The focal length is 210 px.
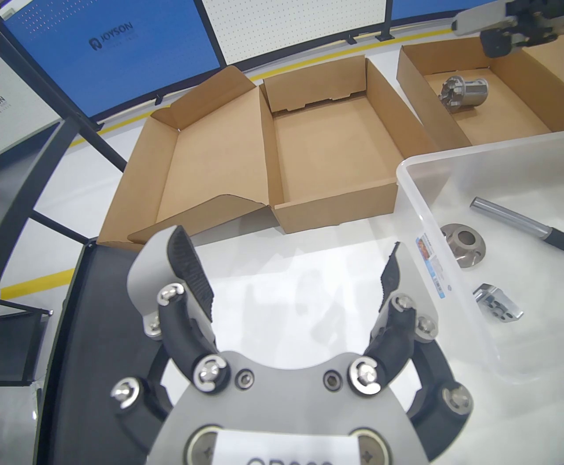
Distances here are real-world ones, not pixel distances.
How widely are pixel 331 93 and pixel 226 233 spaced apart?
33.5 centimetres

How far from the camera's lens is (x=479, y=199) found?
0.799ft

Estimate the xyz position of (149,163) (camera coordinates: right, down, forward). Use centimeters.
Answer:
(-21.6, -12.1, 35.1)

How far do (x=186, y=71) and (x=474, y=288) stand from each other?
175.1cm

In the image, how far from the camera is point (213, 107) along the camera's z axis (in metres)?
0.40

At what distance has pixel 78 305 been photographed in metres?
0.34

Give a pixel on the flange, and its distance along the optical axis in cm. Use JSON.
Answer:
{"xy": [463, 243], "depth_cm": 23.4}

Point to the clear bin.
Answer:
[484, 147]

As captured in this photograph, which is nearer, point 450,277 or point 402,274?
point 402,274

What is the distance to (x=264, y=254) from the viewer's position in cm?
28.8

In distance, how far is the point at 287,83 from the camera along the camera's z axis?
0.38 m

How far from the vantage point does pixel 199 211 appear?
0.785 feet

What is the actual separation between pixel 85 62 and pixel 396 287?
176.7 cm

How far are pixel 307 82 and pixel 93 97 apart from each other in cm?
165.7

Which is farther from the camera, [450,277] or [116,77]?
[116,77]

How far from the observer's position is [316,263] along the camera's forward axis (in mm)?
265

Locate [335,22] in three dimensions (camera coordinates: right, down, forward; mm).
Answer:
(341, -1225, 1135)

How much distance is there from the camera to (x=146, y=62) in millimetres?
1172

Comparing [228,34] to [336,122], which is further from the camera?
[228,34]
